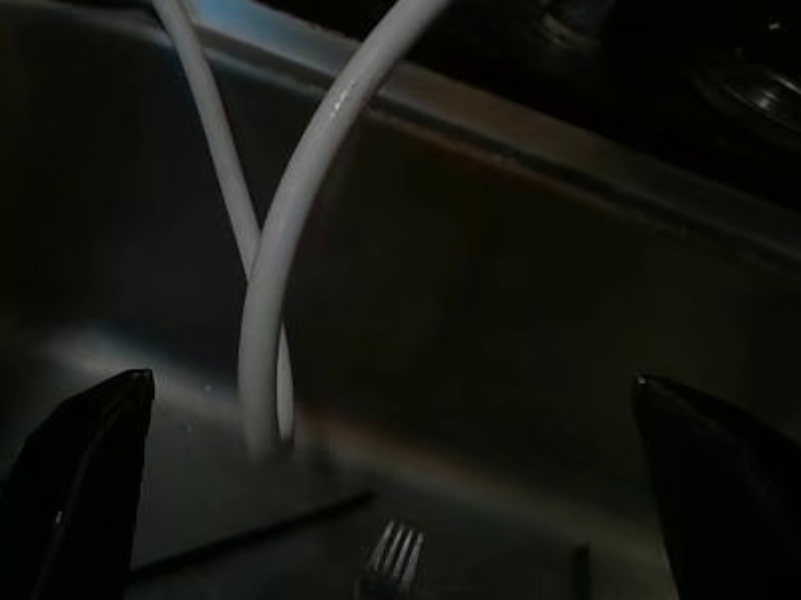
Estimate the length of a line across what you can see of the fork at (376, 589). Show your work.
Physical span ≈ 2.8 cm
Endpoints: (355, 585), (408, 597)
Apparent span = sqrt((408 - 355)^2 + (597 - 585)^2) = 54 px
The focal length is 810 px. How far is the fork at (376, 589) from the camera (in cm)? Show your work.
Depth = focal length * physical span / apparent span = 810 * 2.8 / 54 = 42.0 cm
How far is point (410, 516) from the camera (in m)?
0.444
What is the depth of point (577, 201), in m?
0.353
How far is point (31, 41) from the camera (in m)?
0.321
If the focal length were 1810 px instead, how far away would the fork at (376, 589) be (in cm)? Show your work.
Depth = focal length * physical span / apparent span = 1810 * 2.8 / 54 = 93.9 cm
